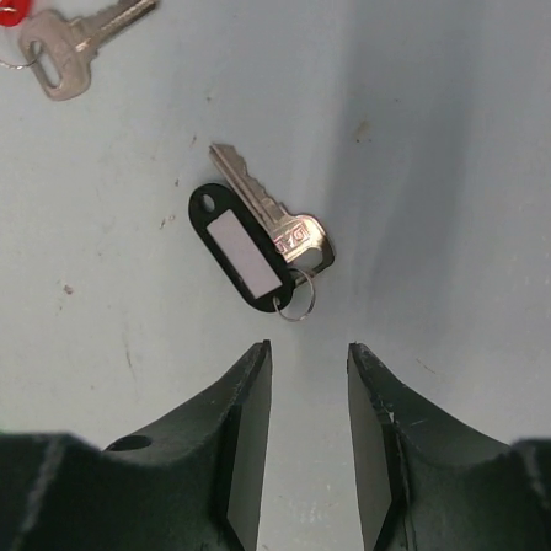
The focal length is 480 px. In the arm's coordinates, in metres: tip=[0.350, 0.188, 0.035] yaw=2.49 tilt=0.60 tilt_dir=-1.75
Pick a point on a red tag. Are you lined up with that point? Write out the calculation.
Red tag: at (7, 19)
Where the gripper would land if it went straight down: (326, 327)
Offset right in the image ≈ -0.104 m
Offset up in the image ≈ 0.099 m
Image right, in the arm's axes = (cos(yaw), sin(yaw)) = (cos(2.49), sin(2.49)) = (-0.795, 0.606)
Image up, in the arm's axes = (-sin(yaw), cos(yaw)) = (-0.606, -0.795)
Move = offset right × image right + offset up × image up = -0.104 × (-0.795, 0.606) + 0.099 × (-0.606, -0.795) = (0.023, -0.142) m
Goal = tip + move = (0.350, 0.188) + (0.023, -0.142) = (0.373, 0.046) m
Distance to move = √(0.023² + (-0.142)²) = 0.144 m
Lined up (within 0.02 m)? 0.144 ≥ 0.02, so no
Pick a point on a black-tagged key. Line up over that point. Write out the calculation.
Black-tagged key: at (240, 245)
Where the gripper would land if it went straight down: (326, 327)
Offset right in the image ≈ -0.030 m
Offset up in the image ≈ 0.028 m
Image right, in the arm's axes = (cos(yaw), sin(yaw)) = (cos(2.49), sin(2.49)) = (-0.795, 0.606)
Image up, in the arm's axes = (-sin(yaw), cos(yaw)) = (-0.606, -0.795)
Move = offset right × image right + offset up × image up = -0.030 × (-0.795, 0.606) + 0.028 × (-0.606, -0.795) = (0.007, -0.040) m
Goal = tip + move = (0.350, 0.188) + (0.007, -0.040) = (0.357, 0.148) m
Distance to move = √(0.007² + (-0.040)²) = 0.041 m
Lined up already (within 0.02 m)? 0.041 ≥ 0.02, so no
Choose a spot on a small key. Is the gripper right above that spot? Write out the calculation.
Small key: at (70, 43)
Where the gripper would land if it went straight down: (326, 327)
Offset right in the image ≈ -0.083 m
Offset up in the image ≈ 0.091 m
Image right, in the arm's axes = (cos(yaw), sin(yaw)) = (cos(2.49), sin(2.49)) = (-0.795, 0.606)
Image up, in the arm's axes = (-sin(yaw), cos(yaw)) = (-0.606, -0.795)
Move = offset right × image right + offset up × image up = -0.083 × (-0.795, 0.606) + 0.091 × (-0.606, -0.795) = (0.011, -0.123) m
Goal = tip + move = (0.350, 0.188) + (0.011, -0.123) = (0.361, 0.065) m
Distance to move = √(0.011² + (-0.123)²) = 0.123 m
Lined up (within 0.02 m)? 0.123 ≥ 0.02, so no
